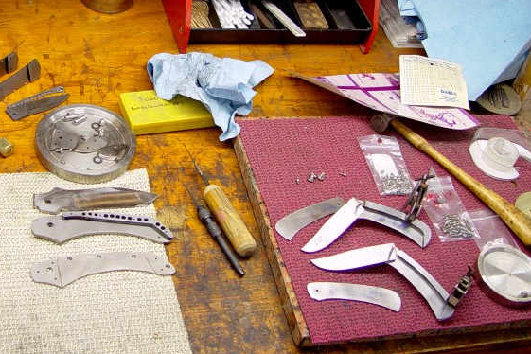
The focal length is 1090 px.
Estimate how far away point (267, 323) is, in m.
1.071
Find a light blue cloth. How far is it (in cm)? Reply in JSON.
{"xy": [209, 83], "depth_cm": 123.3}
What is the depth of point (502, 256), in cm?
114.0
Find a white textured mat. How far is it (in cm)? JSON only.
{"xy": [8, 297], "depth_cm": 105.2}
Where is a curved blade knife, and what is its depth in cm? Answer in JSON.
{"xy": [399, 266], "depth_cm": 110.9}
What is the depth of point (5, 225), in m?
1.105
